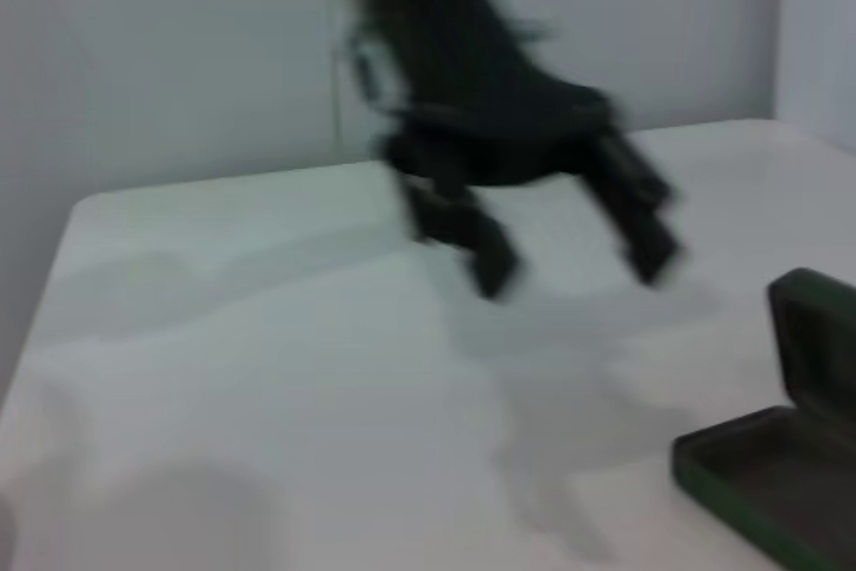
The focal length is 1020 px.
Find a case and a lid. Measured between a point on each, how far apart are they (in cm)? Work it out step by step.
Case: pixel (772, 470), depth ≈ 40.7 cm
Lid: pixel (812, 304), depth ≈ 40.5 cm
Gap across the image ≈ 6.7 cm
Depth gap = 40.7 - 40.5 = 0.2 cm
Total distance = sqrt(gap across the image^2 + depth gap^2) = sqrt(6.7^2 + 0.2^2) = 6.7 cm
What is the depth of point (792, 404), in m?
0.48
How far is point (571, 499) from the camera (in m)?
0.42
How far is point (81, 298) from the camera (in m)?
0.63
